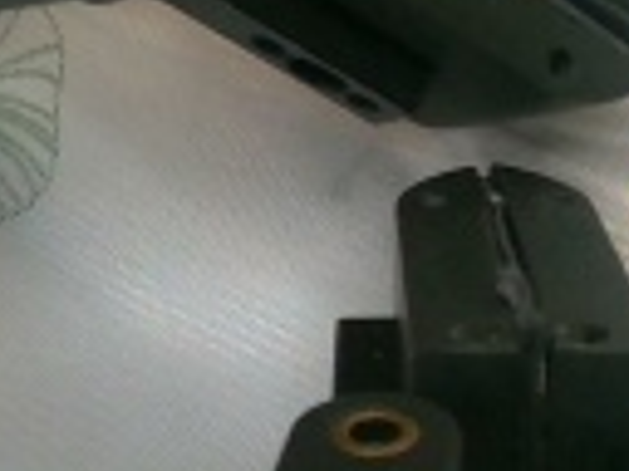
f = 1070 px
Between pixel x=543, y=242 and pixel x=100, y=169, the lens is nearest to pixel x=543, y=242.
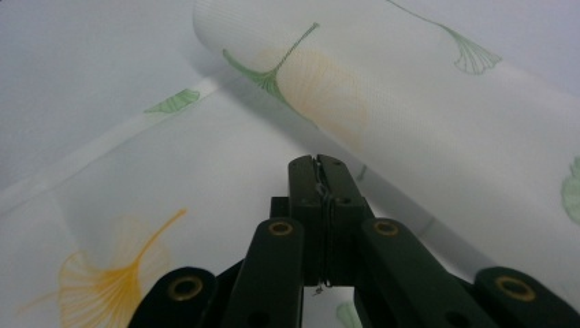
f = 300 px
Between pixel x=339, y=230 and pixel x=122, y=63, the lens is nearest to pixel x=339, y=230.
